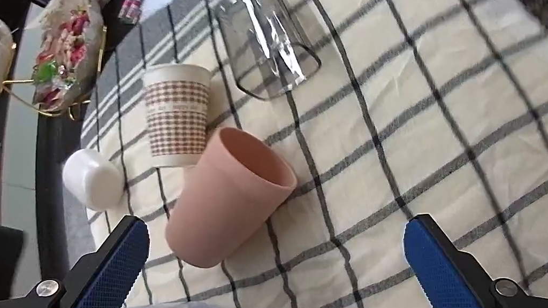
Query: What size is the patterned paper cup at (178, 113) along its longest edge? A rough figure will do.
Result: 94 millimetres
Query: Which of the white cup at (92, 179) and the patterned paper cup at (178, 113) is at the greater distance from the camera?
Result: The white cup
